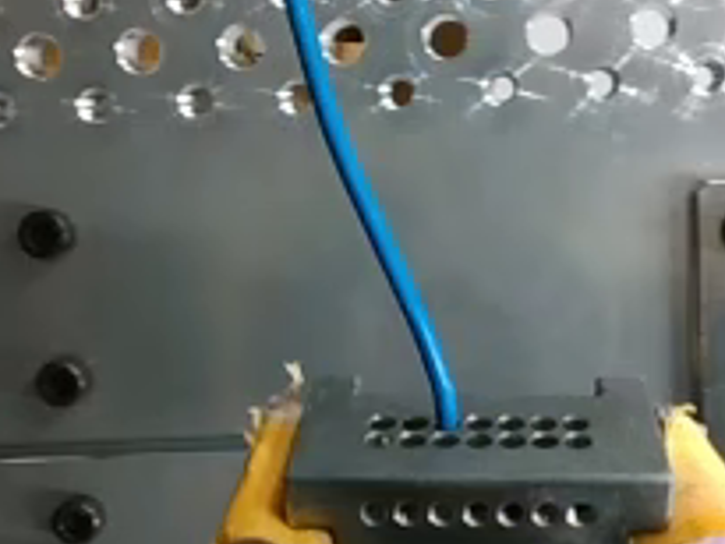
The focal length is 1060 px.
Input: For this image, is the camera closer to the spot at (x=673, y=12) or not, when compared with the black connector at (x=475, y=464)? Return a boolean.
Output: false
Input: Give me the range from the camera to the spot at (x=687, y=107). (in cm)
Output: 20.4 centimeters
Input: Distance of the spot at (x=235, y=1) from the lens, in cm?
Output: 21.2 centimeters
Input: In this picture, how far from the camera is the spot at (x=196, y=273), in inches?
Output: 8.7 inches
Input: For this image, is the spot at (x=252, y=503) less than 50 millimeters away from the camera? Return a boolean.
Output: false
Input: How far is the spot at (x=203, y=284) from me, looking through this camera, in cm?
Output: 22.0 centimeters
